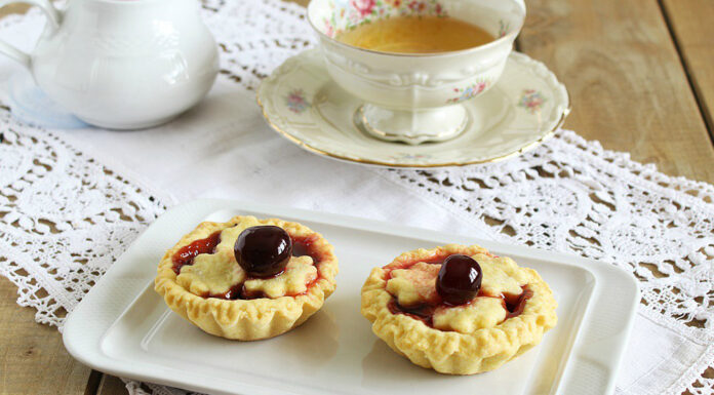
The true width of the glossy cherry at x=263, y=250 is 2.1 centimeters.
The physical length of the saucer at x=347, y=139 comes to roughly 14.8 centimeters.
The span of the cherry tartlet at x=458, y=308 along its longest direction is 7.1 centimeters.
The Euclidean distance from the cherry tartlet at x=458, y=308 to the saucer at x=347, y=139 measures 15.7 centimeters.
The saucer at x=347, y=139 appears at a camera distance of 56.5 centimeters.
